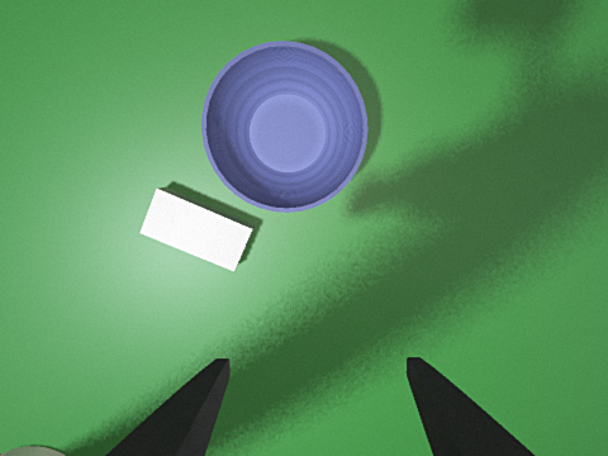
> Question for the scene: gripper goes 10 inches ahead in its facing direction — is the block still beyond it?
No
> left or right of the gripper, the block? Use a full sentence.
Relative to my fingers, the block is on my left.
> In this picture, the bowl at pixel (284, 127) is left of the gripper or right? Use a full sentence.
For alignment with the bowl, the direction of travel is left.
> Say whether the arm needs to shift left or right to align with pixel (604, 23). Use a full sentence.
With the gripper as reference, pixel (604, 23) sits to the right.
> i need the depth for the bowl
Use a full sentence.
The z-distance from the camera to the bowl is 10.5 inches.
